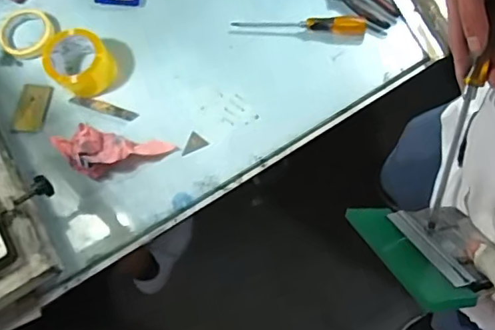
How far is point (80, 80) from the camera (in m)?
0.873
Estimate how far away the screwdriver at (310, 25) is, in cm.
93.7
